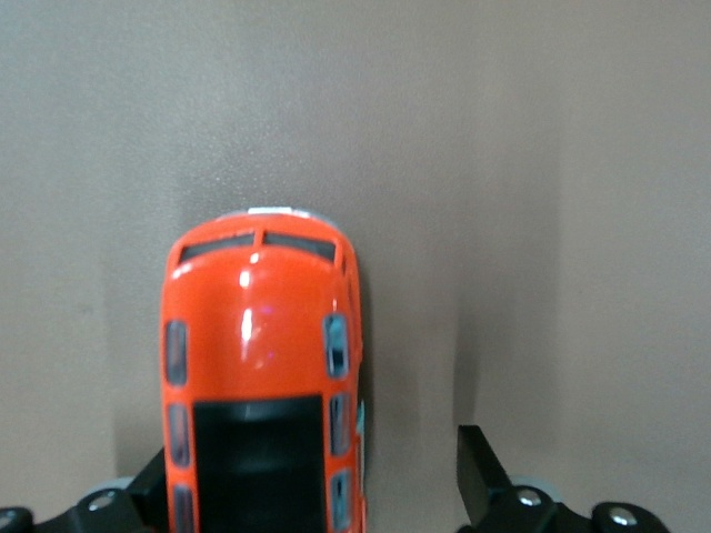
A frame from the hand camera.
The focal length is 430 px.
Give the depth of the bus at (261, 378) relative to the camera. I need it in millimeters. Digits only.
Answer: 105
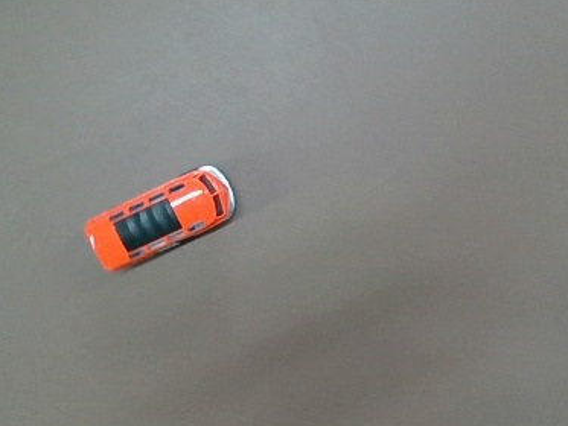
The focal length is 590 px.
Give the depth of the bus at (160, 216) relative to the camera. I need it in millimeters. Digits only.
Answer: 494
